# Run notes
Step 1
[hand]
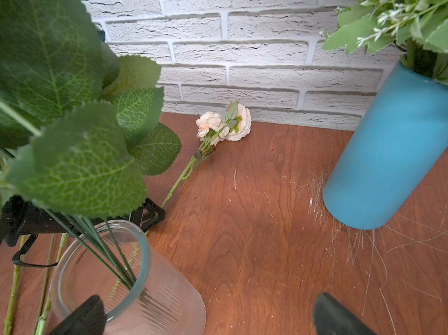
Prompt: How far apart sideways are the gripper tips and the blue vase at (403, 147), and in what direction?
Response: 21.1cm right

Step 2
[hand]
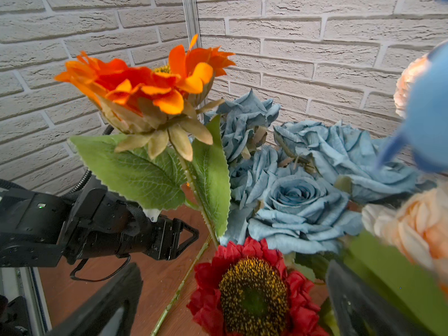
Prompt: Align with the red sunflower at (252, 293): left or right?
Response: right

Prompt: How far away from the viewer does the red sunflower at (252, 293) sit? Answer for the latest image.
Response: around 13.5cm

